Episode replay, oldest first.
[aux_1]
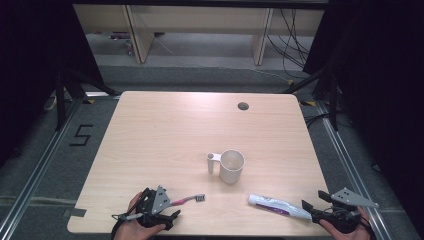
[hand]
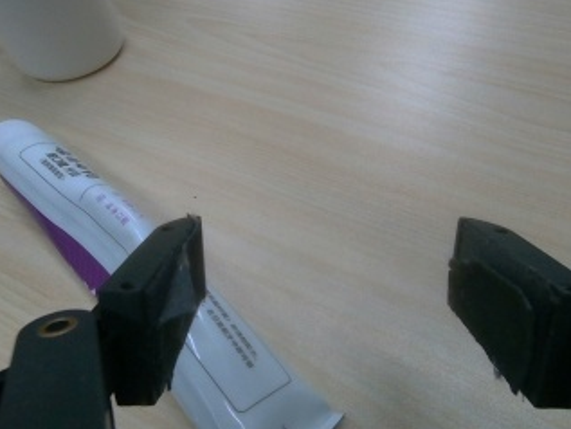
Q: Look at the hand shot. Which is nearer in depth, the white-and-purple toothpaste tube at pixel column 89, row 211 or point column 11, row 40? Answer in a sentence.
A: Of the white-and-purple toothpaste tube at pixel column 89, row 211 and point column 11, row 40, the camera is closer to the white-and-purple toothpaste tube at pixel column 89, row 211.
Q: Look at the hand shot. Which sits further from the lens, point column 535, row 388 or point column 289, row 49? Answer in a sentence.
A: When point column 289, row 49 and point column 535, row 388 are compared by camera distance, the farther is point column 289, row 49.
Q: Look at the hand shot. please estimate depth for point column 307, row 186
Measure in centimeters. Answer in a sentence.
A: The range from the camera to point column 307, row 186 is 18.5 cm.
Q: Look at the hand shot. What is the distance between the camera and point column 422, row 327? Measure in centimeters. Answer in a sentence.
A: Point column 422, row 327 has a depth from the camera of 14.2 cm.
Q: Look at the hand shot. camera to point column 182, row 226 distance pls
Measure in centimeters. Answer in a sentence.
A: Along the camera's viewing axis, point column 182, row 226 is 9.2 cm out.
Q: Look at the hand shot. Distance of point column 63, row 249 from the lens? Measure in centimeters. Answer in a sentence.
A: Along the camera's viewing axis, point column 63, row 249 is 16.2 cm out.
